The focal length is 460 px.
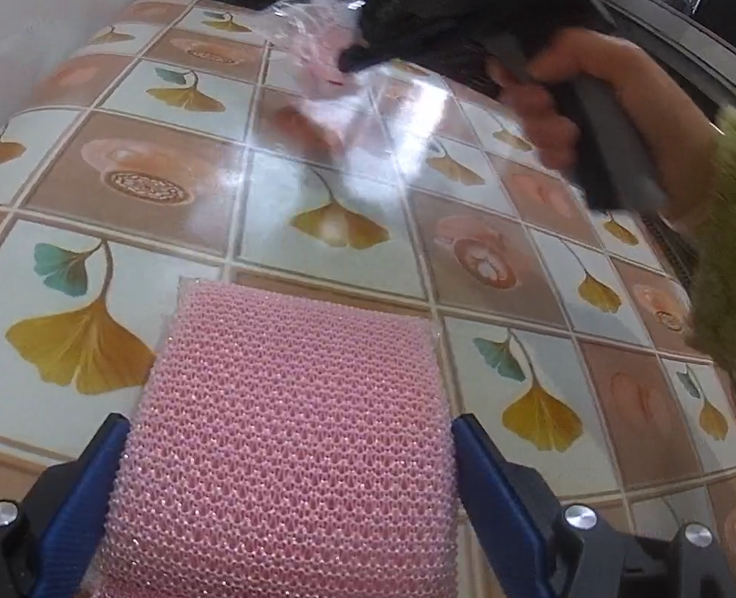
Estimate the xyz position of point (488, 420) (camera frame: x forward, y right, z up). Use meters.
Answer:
(0.185, 0.052, -0.050)

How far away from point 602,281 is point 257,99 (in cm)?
28.0

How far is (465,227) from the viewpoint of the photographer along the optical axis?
279mm

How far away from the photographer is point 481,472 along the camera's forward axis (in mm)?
101

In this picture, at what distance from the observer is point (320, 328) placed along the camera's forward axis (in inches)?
5.58

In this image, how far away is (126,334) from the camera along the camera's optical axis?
0.144 metres

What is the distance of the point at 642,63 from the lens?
0.162 metres

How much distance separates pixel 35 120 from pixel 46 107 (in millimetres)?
18

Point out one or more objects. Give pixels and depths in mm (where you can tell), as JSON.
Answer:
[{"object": "tiled table", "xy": [135, 190], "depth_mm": 190}, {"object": "dark counter", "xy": [684, 30]}, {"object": "wrapper", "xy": [314, 33]}]

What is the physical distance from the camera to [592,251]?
338mm

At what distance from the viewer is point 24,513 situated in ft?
0.190

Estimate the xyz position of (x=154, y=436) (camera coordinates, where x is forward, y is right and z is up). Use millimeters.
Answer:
(100, -51, -34)

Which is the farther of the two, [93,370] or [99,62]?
[99,62]

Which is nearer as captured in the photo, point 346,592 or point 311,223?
point 346,592

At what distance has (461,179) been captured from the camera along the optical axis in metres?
0.320

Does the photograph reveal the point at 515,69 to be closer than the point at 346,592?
No

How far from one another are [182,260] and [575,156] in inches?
7.38

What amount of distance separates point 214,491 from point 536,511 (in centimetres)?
7.1
